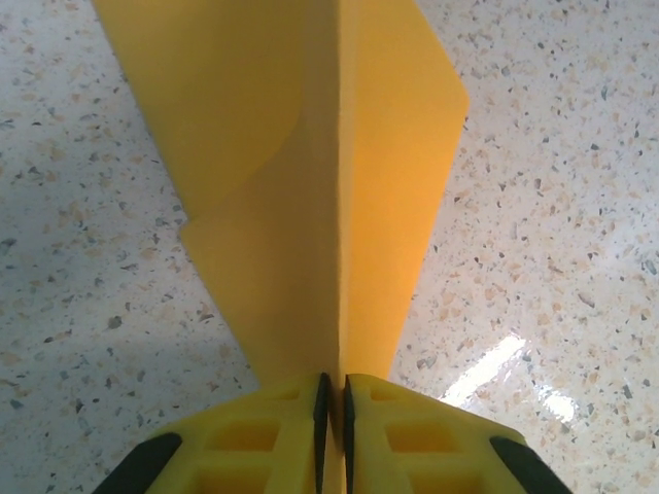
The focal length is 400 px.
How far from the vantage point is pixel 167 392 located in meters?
0.108

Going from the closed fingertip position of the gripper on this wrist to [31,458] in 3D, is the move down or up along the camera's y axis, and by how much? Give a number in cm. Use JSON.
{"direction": "down", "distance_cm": 2.0}

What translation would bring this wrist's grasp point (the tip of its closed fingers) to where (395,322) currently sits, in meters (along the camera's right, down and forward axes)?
(0.018, -0.012, 0.025)

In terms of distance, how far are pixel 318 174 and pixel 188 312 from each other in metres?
0.055

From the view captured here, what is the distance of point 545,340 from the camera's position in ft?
0.404

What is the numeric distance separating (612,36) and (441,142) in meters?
0.082

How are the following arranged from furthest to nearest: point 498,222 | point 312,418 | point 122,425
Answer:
1. point 498,222
2. point 122,425
3. point 312,418

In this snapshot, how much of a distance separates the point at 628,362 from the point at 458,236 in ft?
0.220

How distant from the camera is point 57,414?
104mm

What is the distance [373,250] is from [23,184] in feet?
0.334

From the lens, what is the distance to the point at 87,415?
105 mm

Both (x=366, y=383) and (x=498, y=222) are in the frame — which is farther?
(x=498, y=222)

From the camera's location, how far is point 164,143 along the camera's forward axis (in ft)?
0.388

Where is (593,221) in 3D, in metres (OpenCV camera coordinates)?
(0.088, -0.008, 0.132)

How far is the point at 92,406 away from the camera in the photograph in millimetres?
106

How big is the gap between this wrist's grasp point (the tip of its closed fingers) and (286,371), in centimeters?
2.0

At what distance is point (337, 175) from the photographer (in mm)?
121

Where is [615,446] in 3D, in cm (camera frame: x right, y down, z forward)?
(8.7, 6.0, 12.0)

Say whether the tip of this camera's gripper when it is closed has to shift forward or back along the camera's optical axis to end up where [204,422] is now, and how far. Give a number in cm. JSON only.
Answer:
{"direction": "back", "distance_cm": 2.6}

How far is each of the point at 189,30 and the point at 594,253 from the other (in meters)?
0.148

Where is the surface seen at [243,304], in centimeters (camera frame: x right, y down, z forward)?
(-2.4, 1.6, 11.1)

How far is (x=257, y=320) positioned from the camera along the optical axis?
0.362ft

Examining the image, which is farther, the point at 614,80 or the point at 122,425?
the point at 614,80

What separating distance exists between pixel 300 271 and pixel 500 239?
0.065 meters

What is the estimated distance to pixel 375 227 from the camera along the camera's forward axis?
0.392 feet

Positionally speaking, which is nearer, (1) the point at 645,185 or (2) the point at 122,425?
(2) the point at 122,425

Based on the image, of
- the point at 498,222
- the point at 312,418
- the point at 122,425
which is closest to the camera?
the point at 312,418
